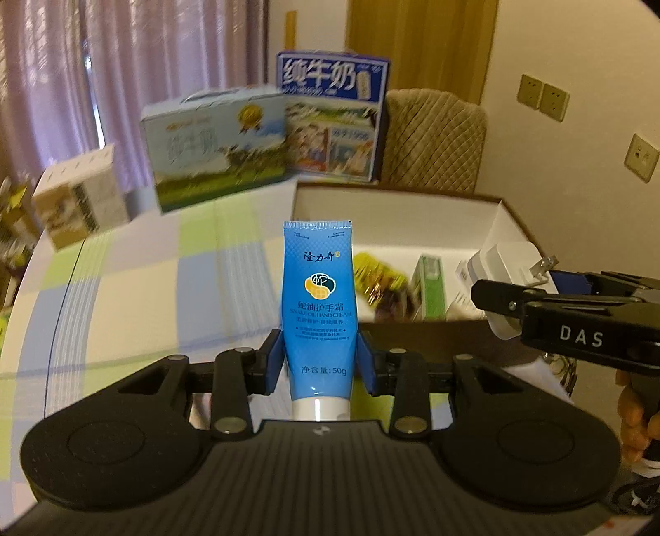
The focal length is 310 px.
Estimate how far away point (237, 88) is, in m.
0.536
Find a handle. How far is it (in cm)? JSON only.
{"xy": [210, 94], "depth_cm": 50.9}
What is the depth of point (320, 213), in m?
0.466
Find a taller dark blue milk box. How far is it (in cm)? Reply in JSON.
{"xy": [334, 120], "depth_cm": 59.1}
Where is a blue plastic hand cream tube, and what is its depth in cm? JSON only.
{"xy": [319, 305], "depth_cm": 16.2}
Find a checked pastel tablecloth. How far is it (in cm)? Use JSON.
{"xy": [136, 264], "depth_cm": 44.6}
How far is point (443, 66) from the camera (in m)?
0.688
